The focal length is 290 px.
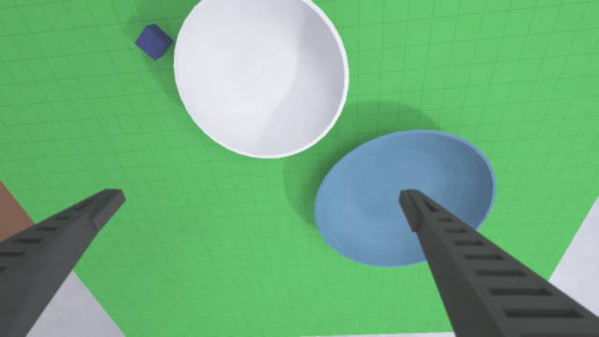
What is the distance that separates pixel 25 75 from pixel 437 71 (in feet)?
1.252

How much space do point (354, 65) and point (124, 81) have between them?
0.214 metres

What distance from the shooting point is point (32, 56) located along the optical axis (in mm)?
259

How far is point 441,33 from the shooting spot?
243 mm

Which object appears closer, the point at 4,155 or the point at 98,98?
the point at 98,98

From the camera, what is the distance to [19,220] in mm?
608

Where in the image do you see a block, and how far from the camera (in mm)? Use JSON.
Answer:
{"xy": [153, 41], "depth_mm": 233}

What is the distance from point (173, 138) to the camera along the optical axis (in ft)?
0.988

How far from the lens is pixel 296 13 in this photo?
0.721 feet

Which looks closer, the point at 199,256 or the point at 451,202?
the point at 451,202

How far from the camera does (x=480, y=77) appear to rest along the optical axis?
0.858 feet

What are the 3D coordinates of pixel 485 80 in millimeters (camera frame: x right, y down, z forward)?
(170, -80, 263)

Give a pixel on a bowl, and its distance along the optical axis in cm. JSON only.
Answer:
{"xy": [261, 74], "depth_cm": 26.0}

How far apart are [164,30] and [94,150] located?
15.9 centimetres

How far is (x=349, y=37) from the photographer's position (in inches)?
9.68

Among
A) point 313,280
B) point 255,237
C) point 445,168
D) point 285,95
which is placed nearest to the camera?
point 285,95

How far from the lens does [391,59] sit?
0.836 ft

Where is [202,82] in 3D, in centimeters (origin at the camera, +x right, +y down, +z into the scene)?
(-8.4, -7.4, 24.8)

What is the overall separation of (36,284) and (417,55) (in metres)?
0.280
